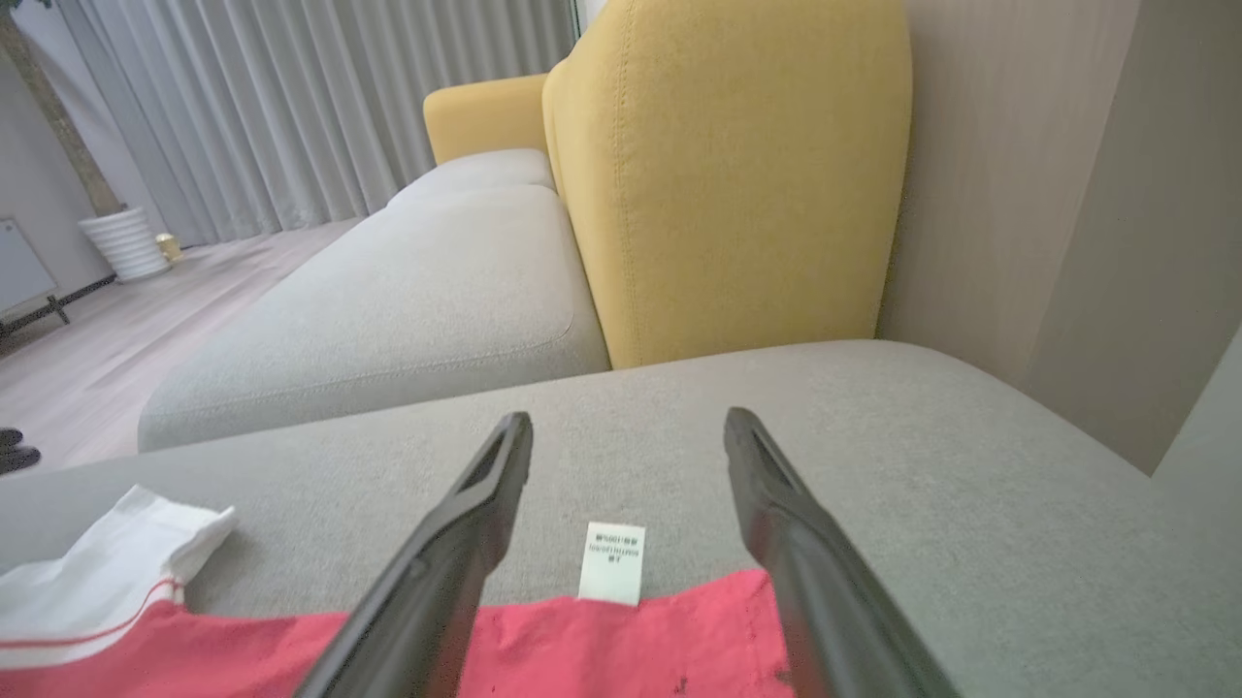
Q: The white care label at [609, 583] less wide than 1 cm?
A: No.
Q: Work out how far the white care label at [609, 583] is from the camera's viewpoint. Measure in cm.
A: Approximately 20.1 cm.
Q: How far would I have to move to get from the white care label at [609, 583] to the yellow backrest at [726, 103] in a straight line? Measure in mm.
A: Approximately 387 mm.
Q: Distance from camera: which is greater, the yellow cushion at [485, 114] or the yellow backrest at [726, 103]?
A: The yellow cushion.
